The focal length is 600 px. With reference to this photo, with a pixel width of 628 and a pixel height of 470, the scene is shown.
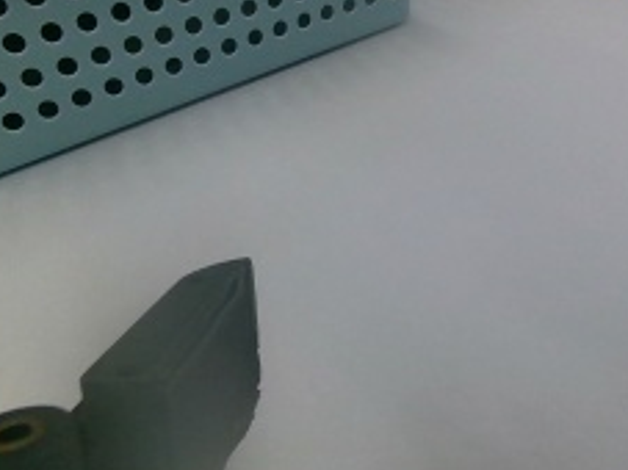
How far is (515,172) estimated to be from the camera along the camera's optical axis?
0.809ft

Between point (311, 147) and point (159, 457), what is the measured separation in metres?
0.225

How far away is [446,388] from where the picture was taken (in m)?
0.175

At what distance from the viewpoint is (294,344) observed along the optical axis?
19.9 cm

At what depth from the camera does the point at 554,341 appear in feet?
0.592

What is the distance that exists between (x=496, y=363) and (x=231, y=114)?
19.6cm

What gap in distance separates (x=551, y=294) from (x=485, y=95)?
13.7 cm

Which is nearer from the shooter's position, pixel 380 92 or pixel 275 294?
pixel 275 294

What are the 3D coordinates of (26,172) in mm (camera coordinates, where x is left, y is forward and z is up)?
(131, 303, 28)

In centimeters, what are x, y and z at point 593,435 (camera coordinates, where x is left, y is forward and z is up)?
(-7.7, 15.5, -5.6)

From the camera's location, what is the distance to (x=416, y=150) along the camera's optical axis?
0.270 meters

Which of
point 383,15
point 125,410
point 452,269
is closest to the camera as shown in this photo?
point 125,410

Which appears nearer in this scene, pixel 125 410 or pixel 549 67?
pixel 125 410

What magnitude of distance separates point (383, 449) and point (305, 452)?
2.2 cm

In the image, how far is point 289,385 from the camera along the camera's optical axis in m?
0.187

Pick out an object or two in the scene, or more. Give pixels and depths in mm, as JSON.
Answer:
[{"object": "basket", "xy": [145, 20], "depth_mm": 290}]

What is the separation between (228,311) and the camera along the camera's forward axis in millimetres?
85

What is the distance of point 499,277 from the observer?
20.4 centimetres
